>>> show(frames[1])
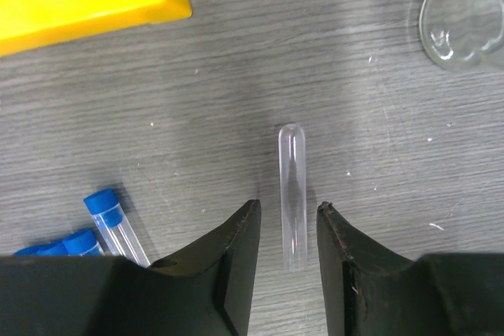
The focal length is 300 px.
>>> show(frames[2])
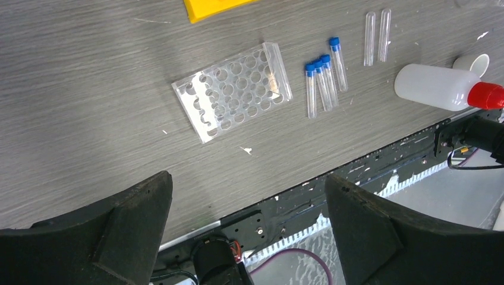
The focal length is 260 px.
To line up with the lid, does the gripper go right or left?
right

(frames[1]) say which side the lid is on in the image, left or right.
left

